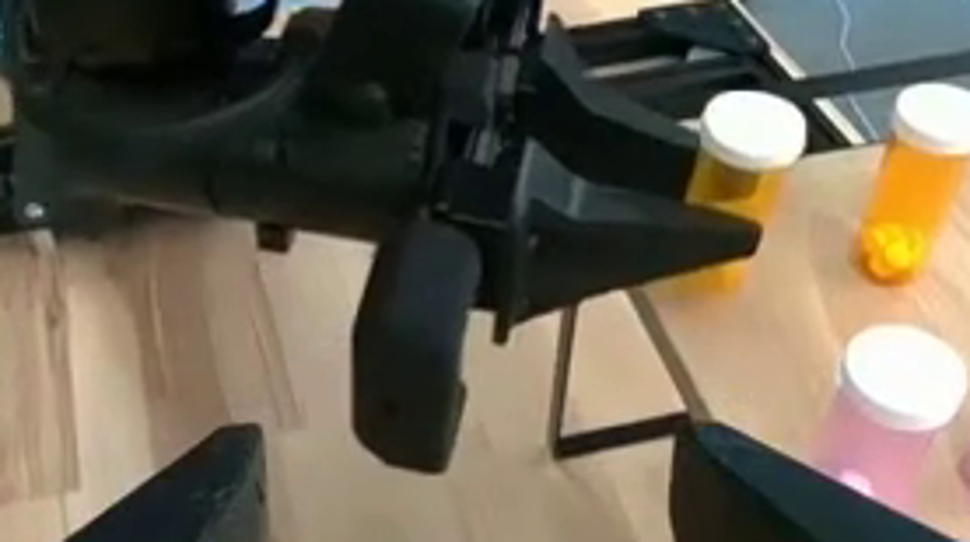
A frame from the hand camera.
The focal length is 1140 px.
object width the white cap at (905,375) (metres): 0.03
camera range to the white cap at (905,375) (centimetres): 26
